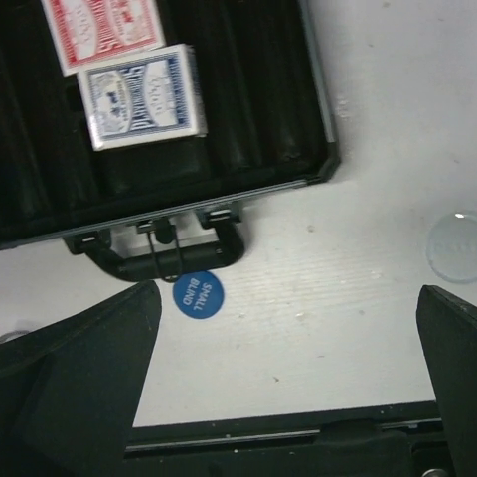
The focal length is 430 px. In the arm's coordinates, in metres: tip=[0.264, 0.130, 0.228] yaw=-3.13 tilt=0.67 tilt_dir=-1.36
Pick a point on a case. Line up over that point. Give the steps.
Case: at (46, 189)
Spot straight below the gripper: (333, 200)
Gap right in the image ≈ -0.253 m
Gap up in the image ≈ 0.008 m
Image right, in the arm's axes = (cos(yaw), sin(yaw)) = (cos(-3.13), sin(-3.13)) = (-1.000, -0.012)
Image up, in the arm's axes = (-sin(yaw), cos(yaw)) = (0.012, -1.000)
Move = gap right · image right + gap up · image up = -0.253 · (-1.000, -0.012) + 0.008 · (0.012, -1.000) = (0.253, -0.005) m
Goal = tip + move = (0.264, 0.130) + (0.253, -0.005) = (0.517, 0.125) m
Length of the move = √(0.253² + (-0.005)²) = 0.253 m
Lined up before the move (within 0.02 m)? 0.253 ≥ 0.02, so no
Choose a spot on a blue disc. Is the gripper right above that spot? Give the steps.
Blue disc: at (198, 288)
Spot straight below the gripper: (333, 200)
Gap right in the image ≈ -0.123 m
Gap up in the image ≈ -0.085 m
Image right, in the arm's axes = (cos(yaw), sin(yaw)) = (cos(-3.13), sin(-3.13)) = (-1.000, -0.012)
Image up, in the arm's axes = (-sin(yaw), cos(yaw)) = (0.012, -1.000)
Move = gap right · image right + gap up · image up = -0.123 · (-1.000, -0.012) + (-0.085) · (0.012, -1.000) = (0.122, 0.086) m
Goal = tip + move = (0.264, 0.130) + (0.122, 0.086) = (0.386, 0.216) m
Length of the move = √(0.122² + 0.086²) = 0.149 m
Lined up (within 0.02 m)? 0.149 ≥ 0.02, so no
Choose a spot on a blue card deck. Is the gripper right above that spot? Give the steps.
Blue card deck: at (142, 101)
Spot straight below the gripper: (333, 200)
Gap right in the image ≈ -0.145 m
Gap up in the image ≈ 0.080 m
Image right, in the arm's axes = (cos(yaw), sin(yaw)) = (cos(-3.13), sin(-3.13)) = (-1.000, -0.012)
Image up, in the arm's axes = (-sin(yaw), cos(yaw)) = (0.012, -1.000)
Move = gap right · image right + gap up · image up = -0.145 · (-1.000, -0.012) + 0.080 · (0.012, -1.000) = (0.146, -0.078) m
Goal = tip + move = (0.264, 0.130) + (0.146, -0.078) = (0.410, 0.052) m
Length of the move = √(0.146² + (-0.078)²) = 0.166 m
Lined up (within 0.02 m)? 0.166 ≥ 0.02, so no
